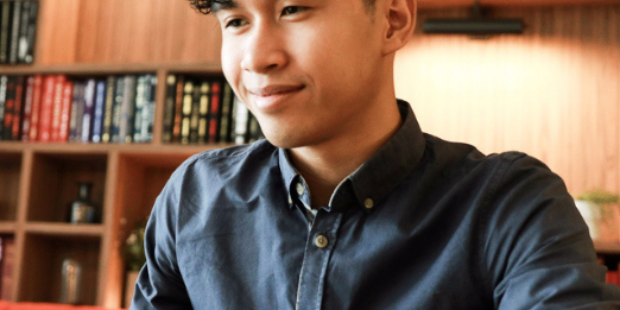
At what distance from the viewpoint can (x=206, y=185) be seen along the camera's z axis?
4.10ft

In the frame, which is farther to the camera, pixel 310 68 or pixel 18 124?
pixel 18 124

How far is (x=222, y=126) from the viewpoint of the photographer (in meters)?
2.93

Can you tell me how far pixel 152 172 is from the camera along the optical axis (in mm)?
3237

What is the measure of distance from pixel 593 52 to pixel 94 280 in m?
1.99

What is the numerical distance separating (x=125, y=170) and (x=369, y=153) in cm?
202

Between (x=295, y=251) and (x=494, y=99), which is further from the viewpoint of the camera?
(x=494, y=99)

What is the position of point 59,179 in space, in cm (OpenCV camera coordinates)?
(-98, 10, 327)

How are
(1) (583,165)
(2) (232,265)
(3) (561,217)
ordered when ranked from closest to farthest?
(3) (561,217)
(2) (232,265)
(1) (583,165)

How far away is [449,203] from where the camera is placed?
3.46 ft

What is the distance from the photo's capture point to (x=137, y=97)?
3033 mm

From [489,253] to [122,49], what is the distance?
2621 mm

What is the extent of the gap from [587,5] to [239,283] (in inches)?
91.0

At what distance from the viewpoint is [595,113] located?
2987mm

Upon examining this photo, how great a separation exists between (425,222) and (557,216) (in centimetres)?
17

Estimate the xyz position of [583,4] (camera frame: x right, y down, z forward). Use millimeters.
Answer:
(948, -523, 3056)

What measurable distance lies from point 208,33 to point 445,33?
0.91 m

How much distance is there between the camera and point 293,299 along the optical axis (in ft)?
3.50

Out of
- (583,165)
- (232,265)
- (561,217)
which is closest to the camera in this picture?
(561,217)

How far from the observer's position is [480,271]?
998mm

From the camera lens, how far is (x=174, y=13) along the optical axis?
3356mm

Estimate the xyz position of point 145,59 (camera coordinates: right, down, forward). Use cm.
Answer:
(-65, -38, 334)

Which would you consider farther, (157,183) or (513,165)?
(157,183)
